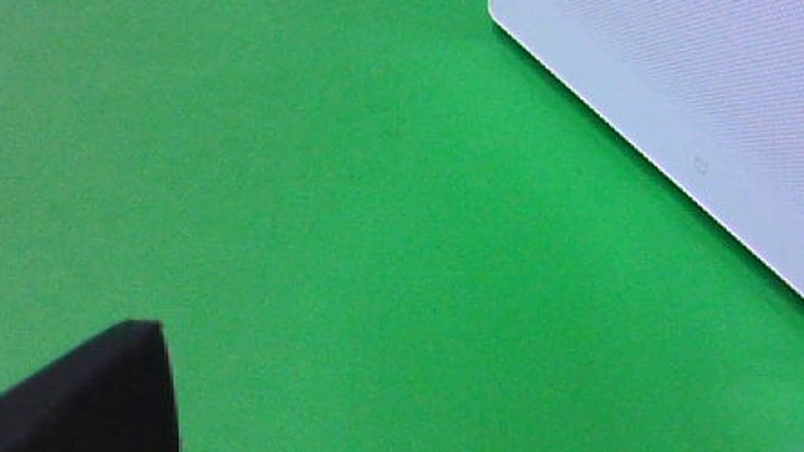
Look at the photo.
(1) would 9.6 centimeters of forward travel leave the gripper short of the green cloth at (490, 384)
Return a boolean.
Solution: True
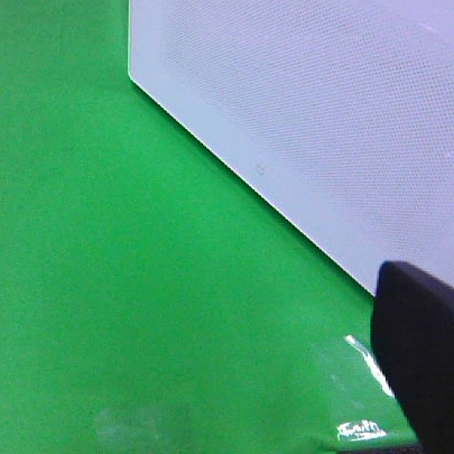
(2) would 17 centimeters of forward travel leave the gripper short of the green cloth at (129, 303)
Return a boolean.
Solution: True
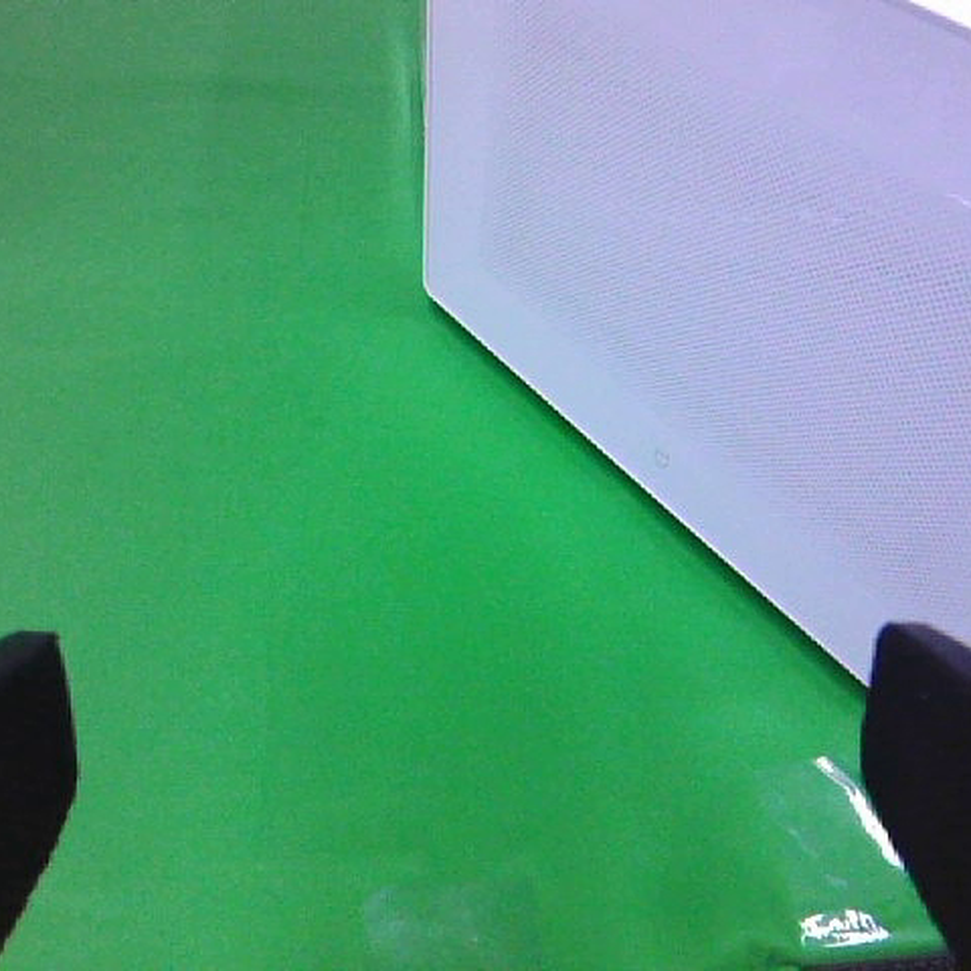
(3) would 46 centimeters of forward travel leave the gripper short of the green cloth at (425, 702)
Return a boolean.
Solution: False
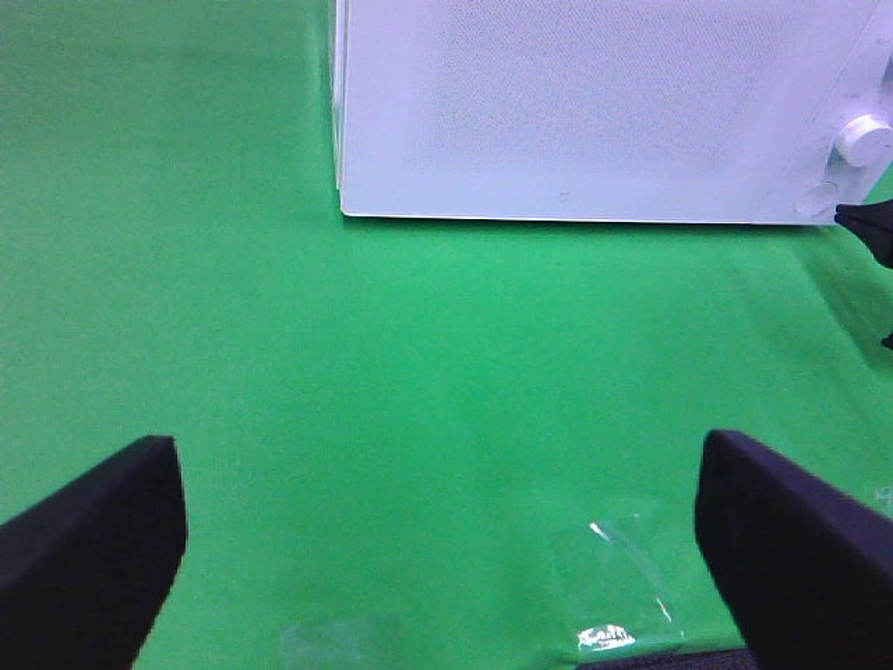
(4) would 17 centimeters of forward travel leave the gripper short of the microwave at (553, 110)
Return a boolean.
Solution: True
